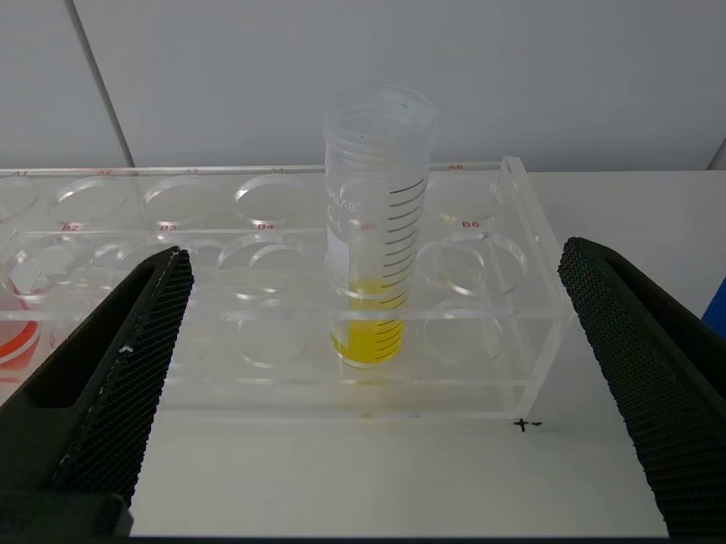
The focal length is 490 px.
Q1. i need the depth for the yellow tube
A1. 0.158 metres

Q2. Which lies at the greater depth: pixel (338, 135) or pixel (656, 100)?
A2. Pixel (656, 100)

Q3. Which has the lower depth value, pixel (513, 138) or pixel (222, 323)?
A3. Pixel (222, 323)

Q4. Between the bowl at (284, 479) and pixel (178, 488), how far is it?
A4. Not in frame

